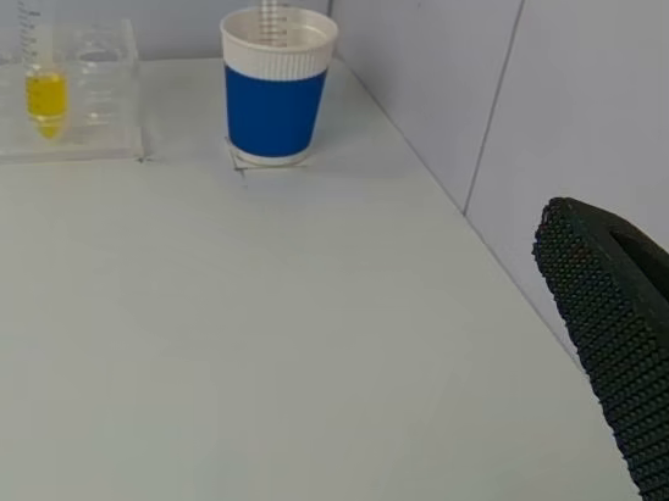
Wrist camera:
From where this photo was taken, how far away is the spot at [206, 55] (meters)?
That's 0.719 m.
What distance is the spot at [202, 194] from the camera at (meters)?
0.518 m or so.
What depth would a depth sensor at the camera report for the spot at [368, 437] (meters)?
The depth is 0.371 m.
